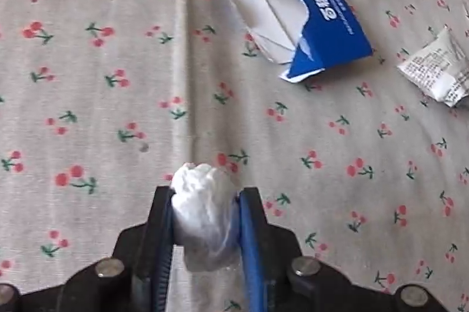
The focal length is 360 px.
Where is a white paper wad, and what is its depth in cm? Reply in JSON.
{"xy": [202, 210], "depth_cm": 10.9}
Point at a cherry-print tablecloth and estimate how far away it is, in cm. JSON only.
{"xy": [32, 104], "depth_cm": 16.8}
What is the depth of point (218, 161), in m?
0.178
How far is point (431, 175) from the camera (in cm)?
20.8
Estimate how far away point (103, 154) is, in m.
0.166
